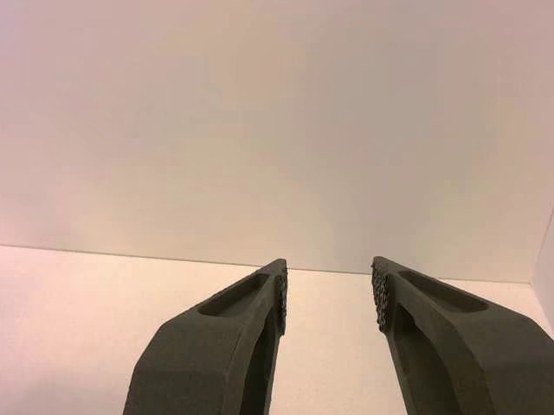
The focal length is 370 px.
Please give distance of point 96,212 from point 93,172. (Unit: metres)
Roughly 0.084 metres
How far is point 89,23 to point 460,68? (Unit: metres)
Roughly 0.509 metres
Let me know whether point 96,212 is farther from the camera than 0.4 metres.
Yes
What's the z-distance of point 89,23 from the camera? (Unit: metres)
Roughly 0.532 metres
